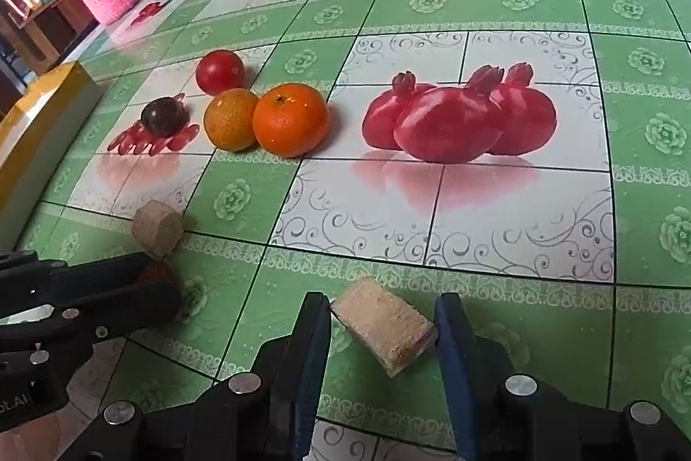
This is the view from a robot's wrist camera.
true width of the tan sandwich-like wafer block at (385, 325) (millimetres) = 16
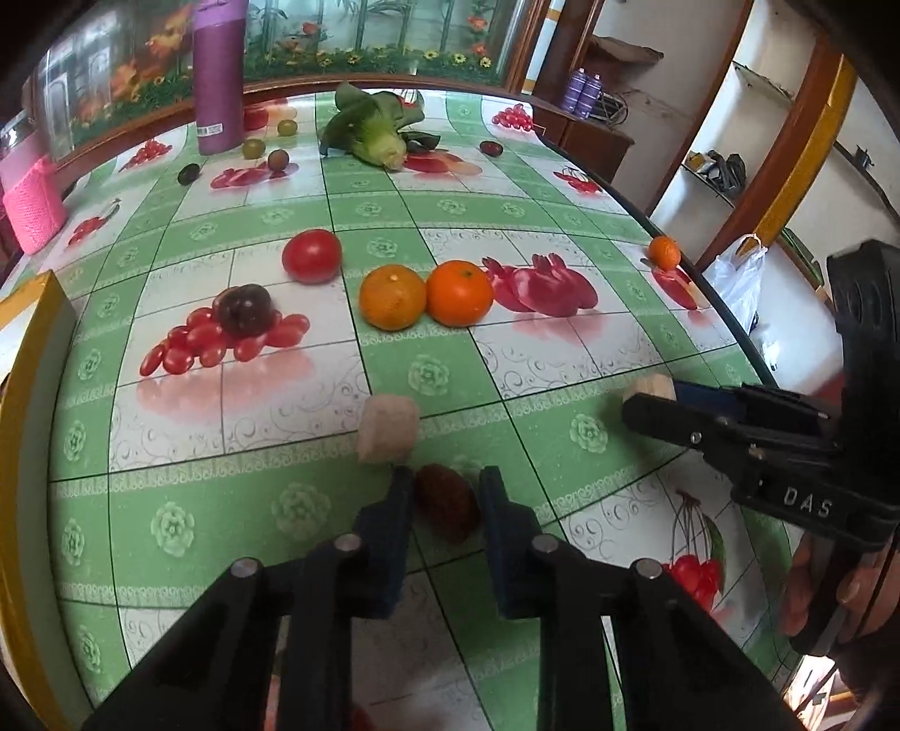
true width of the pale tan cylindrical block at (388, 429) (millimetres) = 22
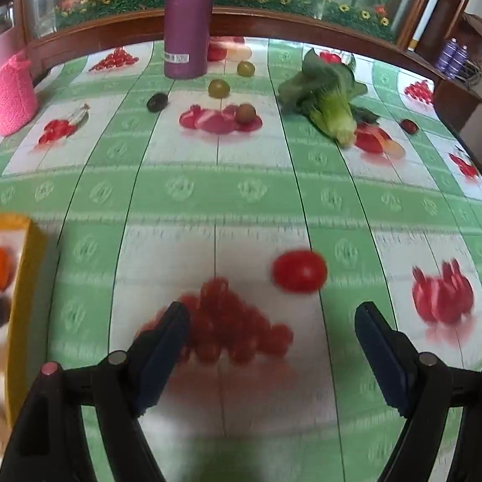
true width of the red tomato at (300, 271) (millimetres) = 34
